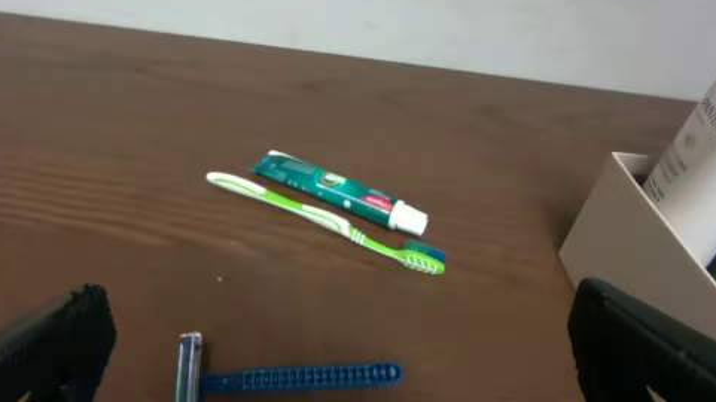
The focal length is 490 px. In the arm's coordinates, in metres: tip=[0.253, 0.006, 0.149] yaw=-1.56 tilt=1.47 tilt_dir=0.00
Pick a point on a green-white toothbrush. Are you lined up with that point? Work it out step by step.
Green-white toothbrush: pixel (420, 258)
Where the gripper would land if lowered straight down: below the picture
Gap right in the picture ≈ 0.082 m
Gap up in the picture ≈ 0.168 m
Picture right, in the arm's axes = (cos(yaw), sin(yaw)) = (cos(-1.56), sin(-1.56)) = (0.011, -1.000)
Picture up, in the arm's axes = (-sin(yaw), cos(yaw)) = (1.000, 0.011)
Move = gap right × picture right + gap up × picture up = 0.082 × (0.011, -1.000) + 0.168 × (1.000, 0.011) = (0.169, -0.080) m
Target = tip + move = (0.253, 0.006) + (0.169, -0.080) = (0.422, -0.074) m
Length of the move = √(0.169² + (-0.080)²) = 0.187 m
Lined up (within 0.02 m)? 0.187 ≥ 0.02, so no
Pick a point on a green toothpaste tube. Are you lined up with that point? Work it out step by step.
Green toothpaste tube: pixel (350, 195)
Where the gripper would land if lowered straight down: below the picture
Gap right in the picture ≈ 0.034 m
Gap up in the picture ≈ 0.216 m
Picture right, in the arm's axes = (cos(yaw), sin(yaw)) = (cos(-1.56), sin(-1.56)) = (0.011, -1.000)
Picture up, in the arm's axes = (-sin(yaw), cos(yaw)) = (1.000, 0.011)
Move = gap right × picture right + gap up × picture up = 0.034 × (0.011, -1.000) + 0.216 × (1.000, 0.011) = (0.216, -0.032) m
Target = tip + move = (0.253, 0.006) + (0.216, -0.032) = (0.469, -0.026) m
Length of the move = √(0.216² + (-0.032)²) = 0.218 m
Lined up (within 0.02 m)? 0.218 ≥ 0.02, so no
